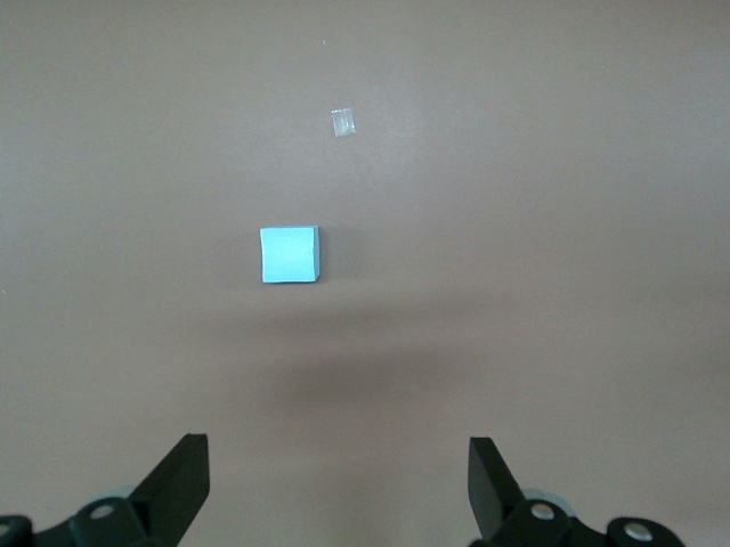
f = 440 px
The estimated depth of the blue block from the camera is 49.7 centimeters.
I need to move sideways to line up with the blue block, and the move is 7.8 centimeters to the left.
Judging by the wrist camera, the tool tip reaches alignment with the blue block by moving up.
